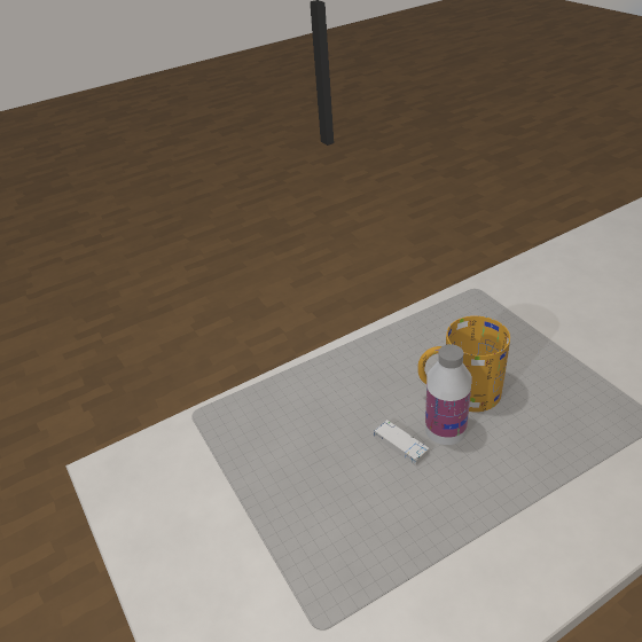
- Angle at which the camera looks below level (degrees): 39 degrees
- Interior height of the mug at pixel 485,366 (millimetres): 103 millimetres
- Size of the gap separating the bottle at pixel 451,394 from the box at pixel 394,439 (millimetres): 21 millimetres
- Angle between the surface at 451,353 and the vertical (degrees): 89 degrees
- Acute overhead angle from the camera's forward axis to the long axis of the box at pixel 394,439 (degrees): 40 degrees
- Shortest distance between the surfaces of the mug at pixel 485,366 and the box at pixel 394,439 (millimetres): 74 millimetres
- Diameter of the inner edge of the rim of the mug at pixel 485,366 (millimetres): 80 millimetres
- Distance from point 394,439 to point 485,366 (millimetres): 152 millimetres
